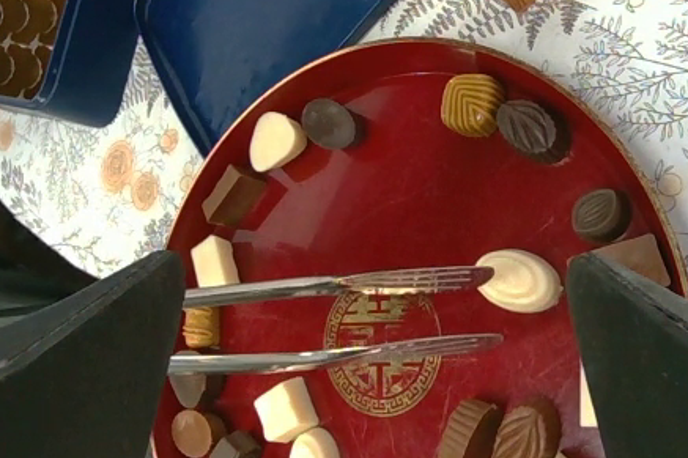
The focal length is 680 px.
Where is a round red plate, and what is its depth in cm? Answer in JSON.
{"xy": [419, 200], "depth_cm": 34.1}
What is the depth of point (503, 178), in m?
0.32
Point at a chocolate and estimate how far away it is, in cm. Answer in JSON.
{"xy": [476, 417], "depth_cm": 28.4}
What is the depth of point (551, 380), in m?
0.29
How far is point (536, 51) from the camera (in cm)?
32.5
